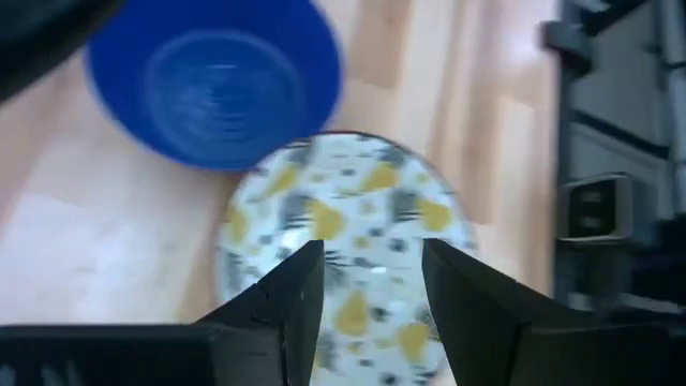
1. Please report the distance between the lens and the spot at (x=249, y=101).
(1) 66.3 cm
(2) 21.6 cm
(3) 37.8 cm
2
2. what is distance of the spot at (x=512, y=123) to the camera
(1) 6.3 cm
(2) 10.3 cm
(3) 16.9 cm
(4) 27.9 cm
4
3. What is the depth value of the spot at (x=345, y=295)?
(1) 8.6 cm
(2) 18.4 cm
2
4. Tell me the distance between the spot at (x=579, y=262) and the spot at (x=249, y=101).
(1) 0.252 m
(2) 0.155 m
1
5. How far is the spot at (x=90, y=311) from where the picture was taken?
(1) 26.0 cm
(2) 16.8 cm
2
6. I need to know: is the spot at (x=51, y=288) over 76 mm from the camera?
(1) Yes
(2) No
1
